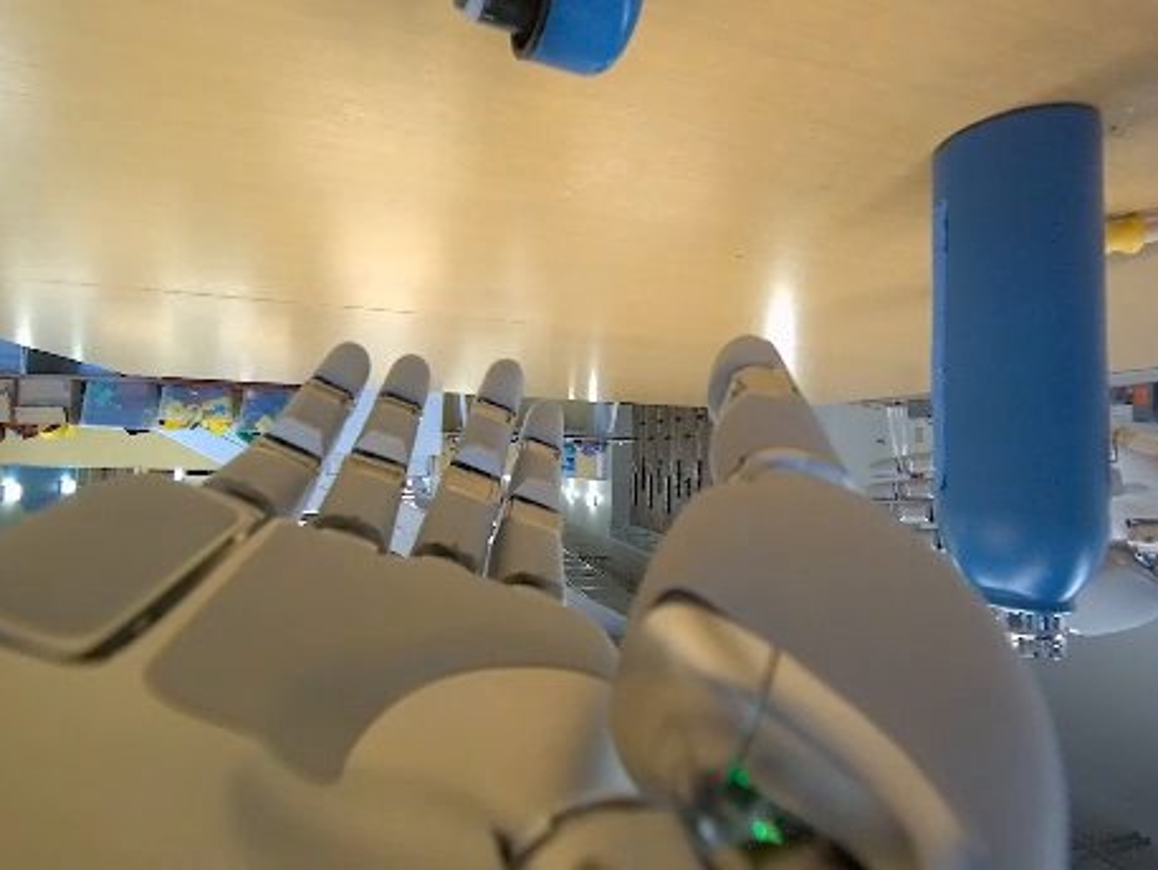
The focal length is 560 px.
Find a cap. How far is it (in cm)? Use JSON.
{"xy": [547, 8], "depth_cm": 15.6}
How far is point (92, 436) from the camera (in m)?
4.418
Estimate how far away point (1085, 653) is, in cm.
302.7
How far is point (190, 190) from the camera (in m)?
0.353
